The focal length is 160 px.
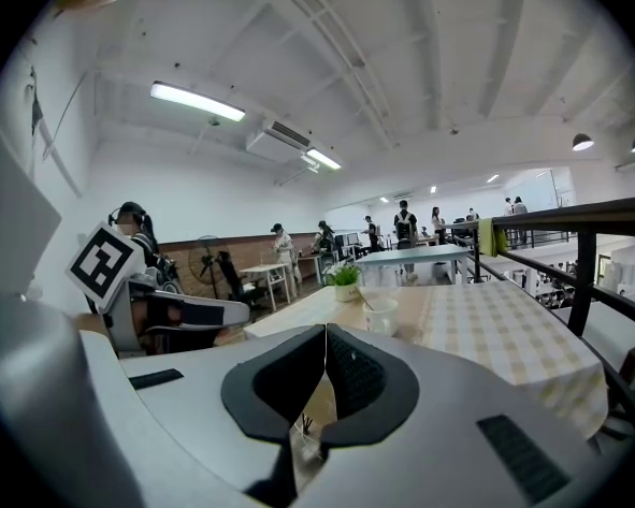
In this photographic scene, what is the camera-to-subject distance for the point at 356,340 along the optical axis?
0.278 feet

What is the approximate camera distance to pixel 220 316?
15.5cm

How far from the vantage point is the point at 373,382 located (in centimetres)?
6.2

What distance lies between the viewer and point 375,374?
0.202ft

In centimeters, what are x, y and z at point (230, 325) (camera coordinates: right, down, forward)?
(-9.4, 7.8, 15.8)

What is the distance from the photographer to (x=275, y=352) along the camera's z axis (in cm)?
7.5

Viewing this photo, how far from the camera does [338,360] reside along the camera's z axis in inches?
3.56

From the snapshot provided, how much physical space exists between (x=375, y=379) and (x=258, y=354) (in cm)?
5.7

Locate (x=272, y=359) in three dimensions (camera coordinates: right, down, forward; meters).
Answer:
(-0.022, 0.050, 0.069)

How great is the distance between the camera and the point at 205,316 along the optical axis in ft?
0.469

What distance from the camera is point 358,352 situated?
74 mm

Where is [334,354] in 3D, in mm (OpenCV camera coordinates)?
(10, 65, 96)

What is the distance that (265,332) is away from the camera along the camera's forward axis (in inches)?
17.49
